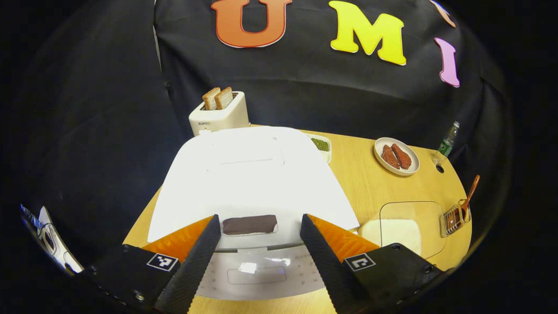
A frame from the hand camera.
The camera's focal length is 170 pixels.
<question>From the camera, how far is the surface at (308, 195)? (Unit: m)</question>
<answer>Close to 0.190 m.</answer>
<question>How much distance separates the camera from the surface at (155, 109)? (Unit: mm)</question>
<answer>I'd say 538 mm.</answer>
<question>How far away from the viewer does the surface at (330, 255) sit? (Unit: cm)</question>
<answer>The surface at (330, 255) sits about 8.6 cm away.</answer>
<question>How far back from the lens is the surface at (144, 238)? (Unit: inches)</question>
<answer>Estimated at 9.2 in.</answer>
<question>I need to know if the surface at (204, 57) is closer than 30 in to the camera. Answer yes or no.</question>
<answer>yes</answer>
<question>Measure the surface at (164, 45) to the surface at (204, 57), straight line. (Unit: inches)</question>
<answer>Roughly 8.2 in in a straight line.</answer>
